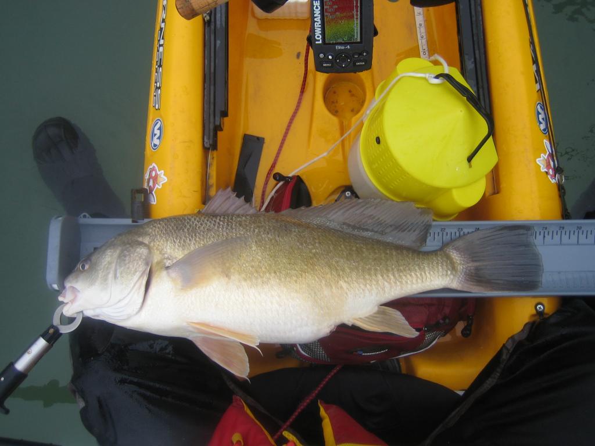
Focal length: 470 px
(1) When you look at this photo, can you tell me which of the two, the large fish or the red bag at (x=361, y=339), is positioned farther away from the camera that took it?
Solution: red bag
(2) Measure longest side of the large fish. In centimetres, please. Digits only.
Solution: 66.3
(3) What does the large fish measure across? In centimetres, please. Digits only.
Solution: 17.3
(4) Please work out how wide the yellow bucket is. In centimetres, please. Digits only.
Solution: 20.3
(5) Kindly provide the distance between the yellow bucket at (x=423, y=144) and the large fish at (x=287, y=272). In centimetres, please. Digits only.
Solution: 25.7
(6) How far away does the yellow bucket sit from the point where this was shot? In centimetres, please. Digits only.
Solution: 65.5
